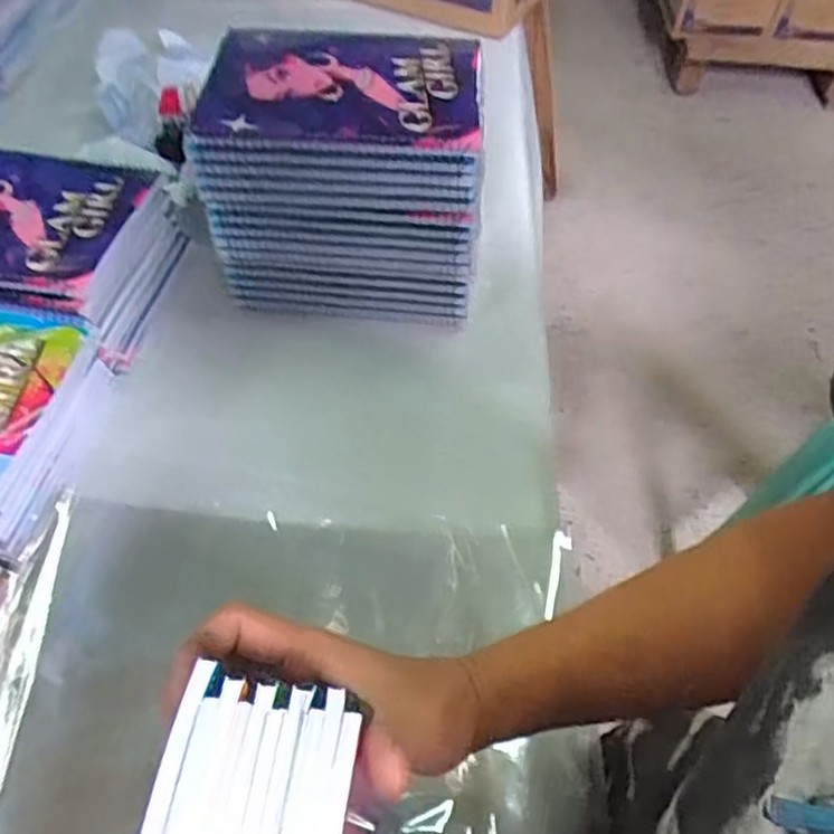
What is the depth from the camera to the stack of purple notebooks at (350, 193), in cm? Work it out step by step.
Opposite edges: (186, 155), (483, 155)
Physical size parallel to the image plane ≈ 23.9 cm
Size in the image = 483 - 186 = 297 px
Focal length ≈ 750 px
Depth = focal length × physical size / size in the image = 750 × 23.9 / 297 = 60.4 cm
